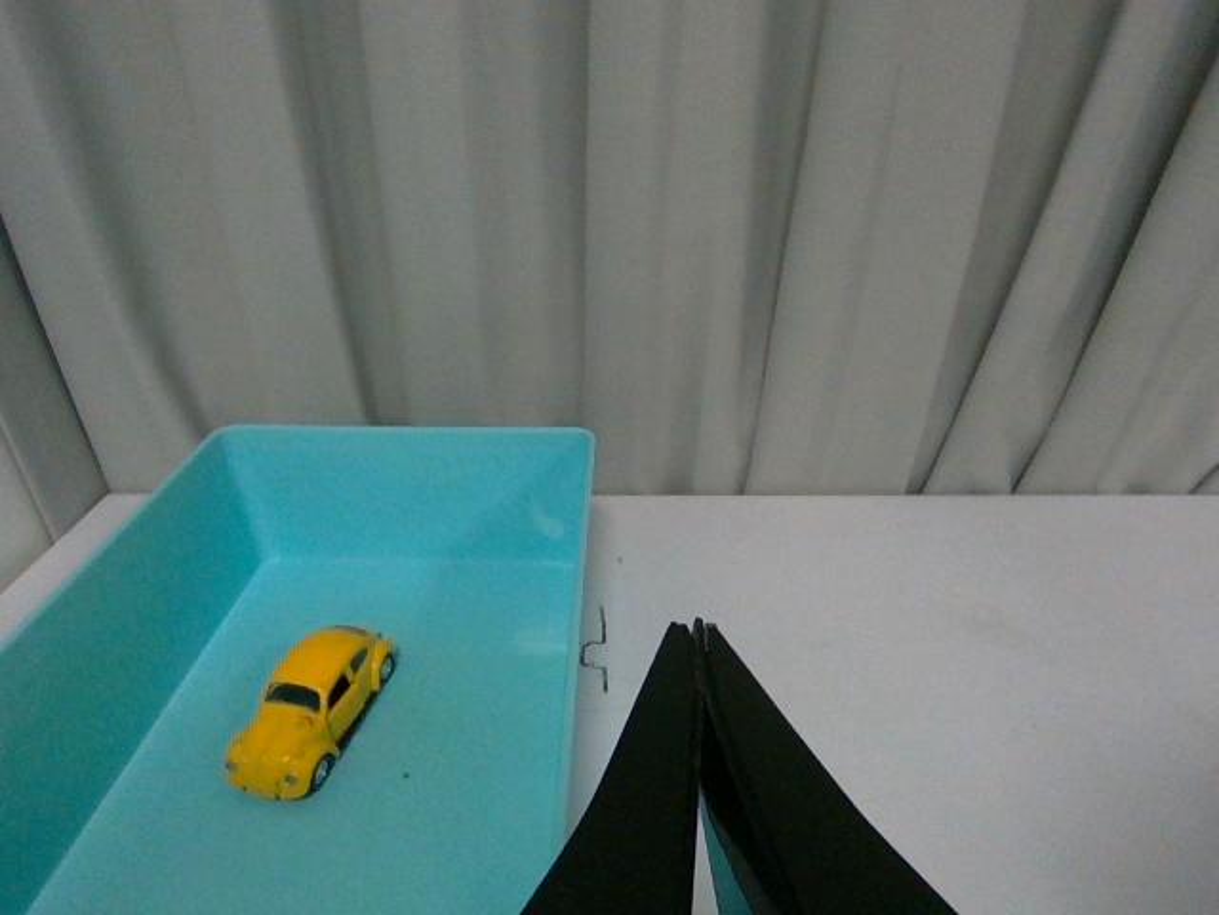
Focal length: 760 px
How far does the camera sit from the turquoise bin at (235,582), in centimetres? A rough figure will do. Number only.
48
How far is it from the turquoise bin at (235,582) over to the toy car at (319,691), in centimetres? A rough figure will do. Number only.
15
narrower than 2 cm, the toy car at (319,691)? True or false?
false
